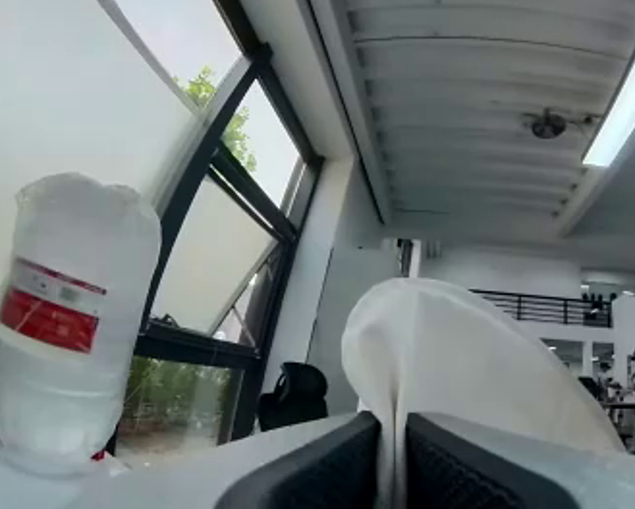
the spot at (172,284) distance from lens = 1.24 m
the spot at (329,309) z-depth = 1.75 m
distant one of the spot at (560,166), the spot at (398,29) = the spot at (560,166)
the spot at (533,93) or the spot at (168,182) farther away = the spot at (533,93)
est. distance the spot at (329,309) to the spot at (172,284) = 0.88 m
measured depth of the spot at (429,107) = 1.84 m
